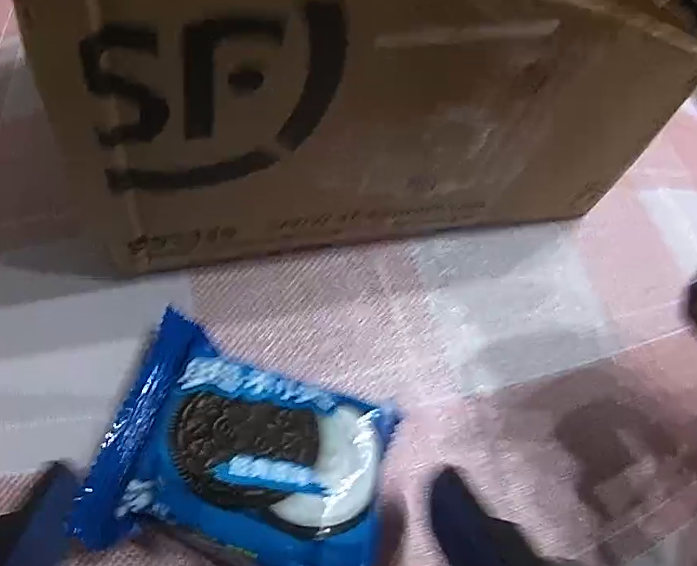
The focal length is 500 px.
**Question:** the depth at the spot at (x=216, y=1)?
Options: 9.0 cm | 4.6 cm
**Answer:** 9.0 cm

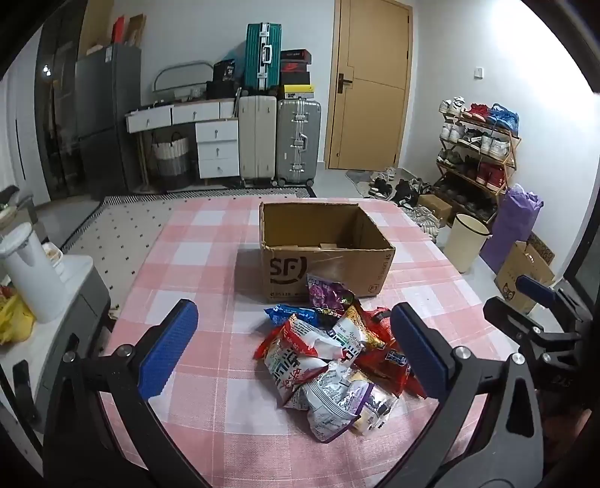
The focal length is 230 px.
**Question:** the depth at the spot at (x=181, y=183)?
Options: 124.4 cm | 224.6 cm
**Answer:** 224.6 cm

